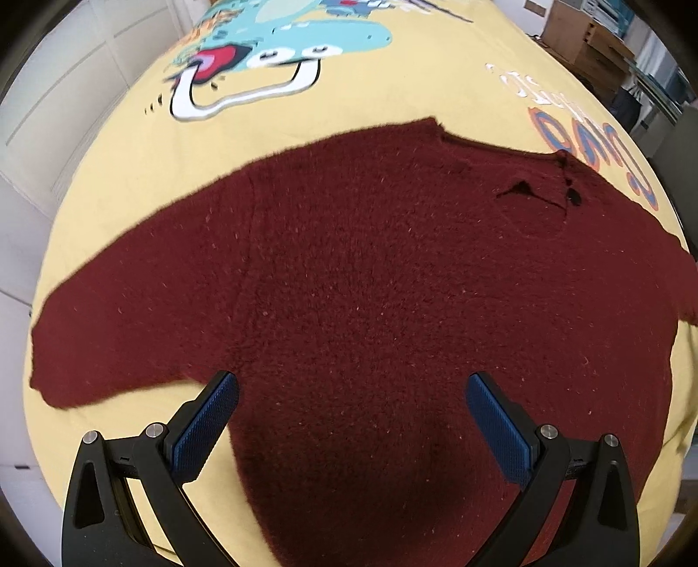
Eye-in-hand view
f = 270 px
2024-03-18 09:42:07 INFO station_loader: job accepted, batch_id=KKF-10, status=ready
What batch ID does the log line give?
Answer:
The batch ID is KKF-10.
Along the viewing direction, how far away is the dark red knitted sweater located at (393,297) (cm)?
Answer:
17.6
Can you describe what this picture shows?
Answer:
A dark red knitted garment is spread out on a yellow surface with cartoon prints, seen from above with two black gripper fingers with blue pads in front of it.
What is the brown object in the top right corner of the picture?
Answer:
It looks like a brown cardboard box.
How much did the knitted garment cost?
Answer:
I can't tell its price from the photo.
